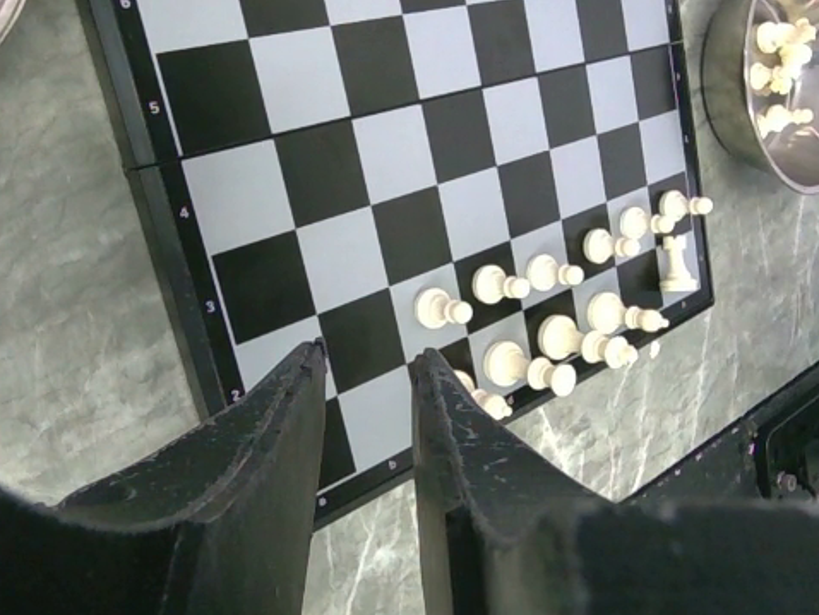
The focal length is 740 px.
[request] Gripper needs clearance from the white pawn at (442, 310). Right or left? Return JSON.
[reply] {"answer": "left"}
[request] is the board at (396, 77) within 60 mm of the gripper fingertips, measured straight-line? Return JSON.
[reply] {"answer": false}
[request] is the white pawn down or up from the board at (396, 77) in the frame
Return JSON.
[reply] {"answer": "down"}
[request] Would the gripper fingertips undershoot the white pawn given a forward move of 64 mm? Return JSON.
[reply] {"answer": true}
